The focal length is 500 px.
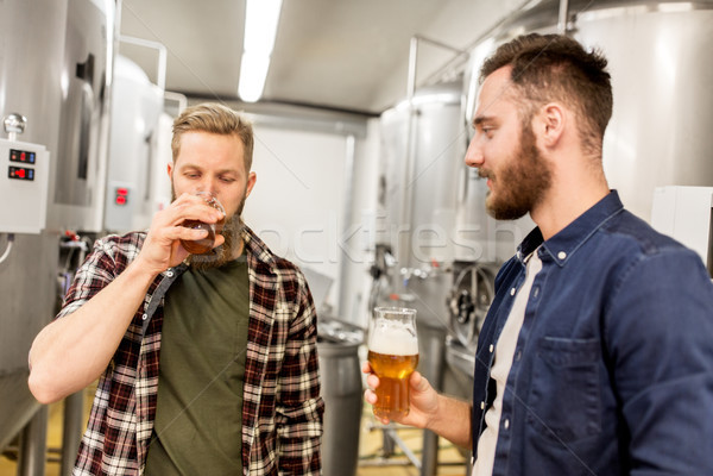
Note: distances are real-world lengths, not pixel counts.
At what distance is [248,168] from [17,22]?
38.3 inches

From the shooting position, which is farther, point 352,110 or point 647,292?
point 352,110

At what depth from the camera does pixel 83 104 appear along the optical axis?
1982 mm

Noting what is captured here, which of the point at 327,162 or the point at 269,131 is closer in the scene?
the point at 269,131

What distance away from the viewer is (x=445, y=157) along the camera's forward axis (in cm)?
338

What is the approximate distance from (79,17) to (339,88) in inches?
132

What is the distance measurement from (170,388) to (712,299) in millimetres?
1070

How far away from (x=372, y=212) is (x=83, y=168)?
3083mm

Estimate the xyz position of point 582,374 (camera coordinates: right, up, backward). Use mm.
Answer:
(370, -222, -812)

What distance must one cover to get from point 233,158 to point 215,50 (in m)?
2.80

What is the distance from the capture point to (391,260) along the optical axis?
3.99 m

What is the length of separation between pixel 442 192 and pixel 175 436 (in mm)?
2607

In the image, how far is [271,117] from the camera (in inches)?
141

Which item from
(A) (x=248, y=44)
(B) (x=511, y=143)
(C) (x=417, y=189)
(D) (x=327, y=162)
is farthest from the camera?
(D) (x=327, y=162)

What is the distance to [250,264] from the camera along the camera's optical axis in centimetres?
128

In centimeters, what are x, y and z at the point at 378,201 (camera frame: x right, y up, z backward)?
(20, 32, -443)

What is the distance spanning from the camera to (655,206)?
158cm

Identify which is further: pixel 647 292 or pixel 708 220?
pixel 708 220

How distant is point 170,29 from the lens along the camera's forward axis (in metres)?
3.52

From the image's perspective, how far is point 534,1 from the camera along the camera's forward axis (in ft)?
10.4

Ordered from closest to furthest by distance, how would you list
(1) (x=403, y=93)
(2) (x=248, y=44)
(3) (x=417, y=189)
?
(2) (x=248, y=44)
(3) (x=417, y=189)
(1) (x=403, y=93)

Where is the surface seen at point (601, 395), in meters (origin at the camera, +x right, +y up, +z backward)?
(0.40, -0.25, -0.80)

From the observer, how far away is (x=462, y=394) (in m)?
2.92
